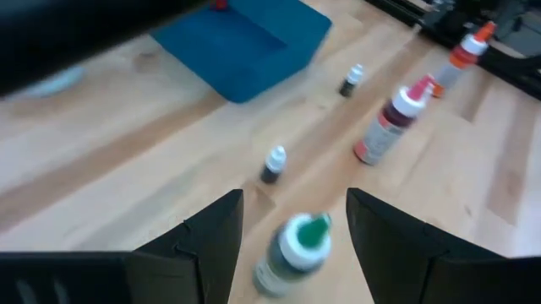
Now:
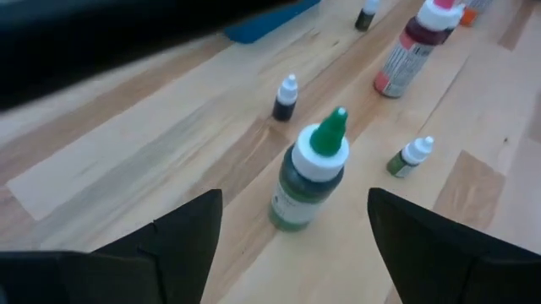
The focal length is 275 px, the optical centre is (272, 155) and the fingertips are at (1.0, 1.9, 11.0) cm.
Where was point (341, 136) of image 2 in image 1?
[324, 235]
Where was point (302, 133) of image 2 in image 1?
[290, 224]
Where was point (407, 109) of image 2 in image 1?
[381, 176]
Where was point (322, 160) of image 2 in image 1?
[305, 252]
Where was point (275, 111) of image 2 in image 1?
[263, 176]
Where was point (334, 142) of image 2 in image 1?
[317, 240]
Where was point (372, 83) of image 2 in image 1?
[352, 148]
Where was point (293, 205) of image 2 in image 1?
[275, 280]
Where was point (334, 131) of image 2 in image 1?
[318, 232]
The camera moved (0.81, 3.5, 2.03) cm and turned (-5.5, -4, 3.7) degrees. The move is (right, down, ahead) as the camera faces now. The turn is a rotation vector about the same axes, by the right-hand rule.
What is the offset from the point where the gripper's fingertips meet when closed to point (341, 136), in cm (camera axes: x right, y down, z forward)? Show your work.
In image 1: (324, 235)
Lens distortion: small
Without the rotation = (324, 235) rotated by (5.5, 4, -3.7) degrees = (347, 204)
Parallax in y = 204 - 136 = 68 px
Pixels from centre = 204 - 155 = 49 px
Depth = (focal length · move down - pixels from centre · move ahead) / parallax = (275 · 3.5 - 49 · 2.03) / 68 = (962.5 - 99.47) / 68 = 863.03 / 68 = 12.7 cm
Right of the camera = (x - centre x) · depth / focal length = (341 - 272) · 12.7 / 275 = 3.2 cm
Down from the camera = (y - centre y) · depth / focal length = (136 - 155) · 12.7 / 275 = -0.9 cm
Offset = (right, down, depth) - fingertips = (3.2, -0.9, 12.7) - (1.0, 1.9, 11.0) = (2.2, -2.8, 1.7) cm
If I closed now, would that point be between the fingertips? no
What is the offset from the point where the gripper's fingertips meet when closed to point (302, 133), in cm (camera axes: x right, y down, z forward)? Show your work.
In image 1: (290, 224)
Lens distortion: small
Without the rotation = (290, 224) rotated by (5.5, 4, -3.7) degrees = (312, 195)
Parallax in y = 195 - 133 = 62 px
Pixels from centre = 195 - 155 = 40 px
Depth = (focal length · move down - pixels from centre · move ahead) / parallax = (275 · 3.5 - 40 · 2.03) / 62 = (962.5 - 81.2) / 62 = 881.3 / 62 = 14.2 cm
Right of the camera = (x - centre x) · depth / focal length = (302 - 272) · 14.2 / 275 = 1.5 cm
Down from the camera = (y - centre y) · depth / focal length = (133 - 155) · 14.2 / 275 = -1.1 cm
Offset = (right, down, depth) - fingertips = (1.5, -1.1, 14.2) - (1.0, 1.9, 11.0) = (0.5, -3.0, 3.2) cm
If I closed now, would that point be between the fingertips? no
